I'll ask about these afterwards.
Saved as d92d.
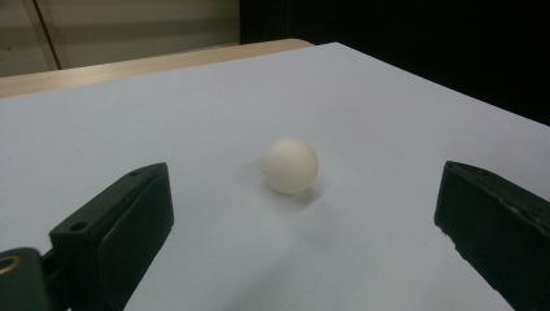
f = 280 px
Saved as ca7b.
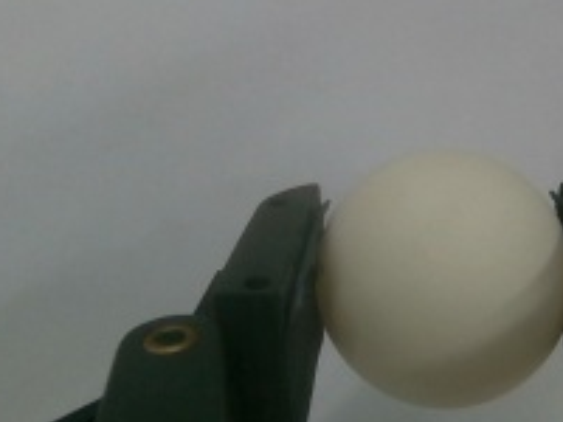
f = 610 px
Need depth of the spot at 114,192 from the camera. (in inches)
around 7.3 inches

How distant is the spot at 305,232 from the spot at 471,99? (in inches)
around 5.9 inches

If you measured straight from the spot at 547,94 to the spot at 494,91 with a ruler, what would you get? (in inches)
around 0.9 inches

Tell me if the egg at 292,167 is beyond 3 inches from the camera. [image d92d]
yes

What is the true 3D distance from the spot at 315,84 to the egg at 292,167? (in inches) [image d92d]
around 8.3 inches

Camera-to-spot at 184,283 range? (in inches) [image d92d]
around 5.9 inches

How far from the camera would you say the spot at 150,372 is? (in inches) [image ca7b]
around 2.6 inches

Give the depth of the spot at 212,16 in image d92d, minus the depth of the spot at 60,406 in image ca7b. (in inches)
55.8 inches

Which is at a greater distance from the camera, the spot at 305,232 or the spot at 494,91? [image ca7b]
the spot at 494,91

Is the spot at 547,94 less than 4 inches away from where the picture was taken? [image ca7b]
no

